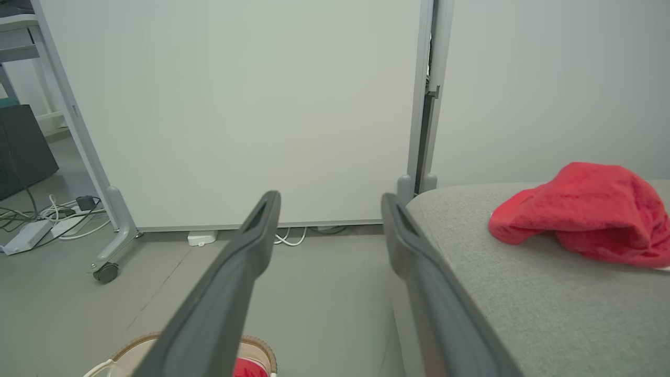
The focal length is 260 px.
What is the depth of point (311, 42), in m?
0.631
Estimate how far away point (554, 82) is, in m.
0.660
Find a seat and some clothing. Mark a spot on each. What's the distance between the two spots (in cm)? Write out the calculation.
Seat: at (502, 292), depth ~ 26.1 cm
Clothing: at (580, 212), depth ~ 24.1 cm
Offset across the image ~ 10.9 cm
Depth offset = 26.1 - 24.1 = 2.0 cm
Distance = sqrt(offset across the image**2 + depth offset**2) = sqrt(10.9**2 + 2.0**2) = 11.1 cm
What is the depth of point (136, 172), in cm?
79.4
